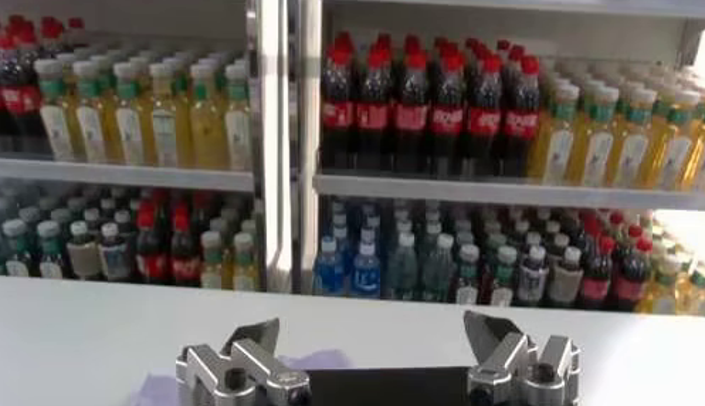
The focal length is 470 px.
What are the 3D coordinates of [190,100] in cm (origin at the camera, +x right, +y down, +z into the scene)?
(-31.7, -20.1, 93.7)

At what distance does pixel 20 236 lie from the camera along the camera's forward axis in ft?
3.364

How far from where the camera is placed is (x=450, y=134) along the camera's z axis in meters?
0.898

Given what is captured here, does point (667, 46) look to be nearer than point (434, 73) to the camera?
No

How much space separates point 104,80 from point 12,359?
0.726 m

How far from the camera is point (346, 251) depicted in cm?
101.9

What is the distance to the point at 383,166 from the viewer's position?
37.07 inches

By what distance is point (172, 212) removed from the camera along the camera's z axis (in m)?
1.073

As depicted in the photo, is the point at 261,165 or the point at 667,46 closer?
the point at 261,165

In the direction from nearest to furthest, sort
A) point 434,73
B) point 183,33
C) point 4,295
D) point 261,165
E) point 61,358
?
point 61,358 < point 4,295 < point 261,165 < point 434,73 < point 183,33

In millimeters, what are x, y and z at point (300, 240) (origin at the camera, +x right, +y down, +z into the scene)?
(-105, 76, 944)

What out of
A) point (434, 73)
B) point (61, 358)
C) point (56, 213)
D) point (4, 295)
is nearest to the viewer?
point (61, 358)

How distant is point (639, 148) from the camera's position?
0.883 m

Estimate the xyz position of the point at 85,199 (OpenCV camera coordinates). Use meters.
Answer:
(-0.648, -0.008, 1.153)

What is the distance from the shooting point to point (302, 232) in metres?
0.939

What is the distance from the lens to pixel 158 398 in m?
0.311

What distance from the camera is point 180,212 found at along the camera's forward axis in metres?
1.034

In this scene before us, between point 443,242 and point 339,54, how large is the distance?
0.420 metres

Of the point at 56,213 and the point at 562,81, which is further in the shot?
the point at 56,213

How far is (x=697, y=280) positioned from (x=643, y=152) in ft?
1.050

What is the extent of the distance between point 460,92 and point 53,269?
3.059 feet

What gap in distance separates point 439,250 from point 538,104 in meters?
0.339

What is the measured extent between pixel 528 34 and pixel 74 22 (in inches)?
41.88
